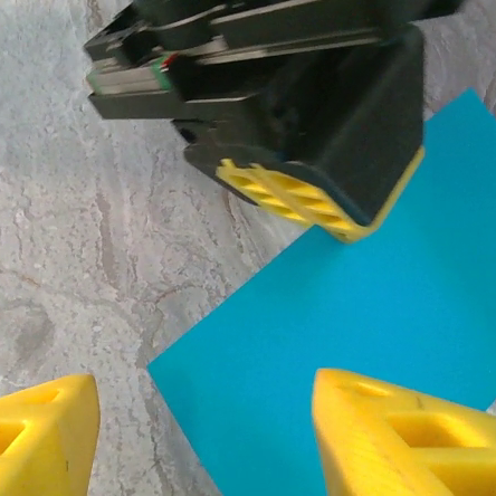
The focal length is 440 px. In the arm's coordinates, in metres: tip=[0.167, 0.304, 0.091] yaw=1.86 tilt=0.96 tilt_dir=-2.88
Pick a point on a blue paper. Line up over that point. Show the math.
Blue paper: pixel (439, 305)
Where the gripper would land: (202, 413)
Offset right in the image ≈ 0.092 m
Offset up in the image ≈ 0.038 m
Image right, in the arm's axes = (cos(yaw), sin(yaw)) = (cos(1.86), sin(1.86)) = (-0.285, 0.958)
Image up, in the arm's axes = (-sin(yaw), cos(yaw)) = (-0.958, -0.285)
Move = offset right * image right + offset up * image up = 0.092 * (-0.285, 0.958) + 0.038 * (-0.958, -0.285) = (-0.063, 0.077) m
Goal = tip + move = (0.167, 0.304) + (-0.063, 0.077) = (0.104, 0.381) m
Distance to move = sqrt((-0.063)^2 + 0.077^2) = 0.099 m
Already lined up (within 0.02 m)? 0.099 >= 0.02, so no
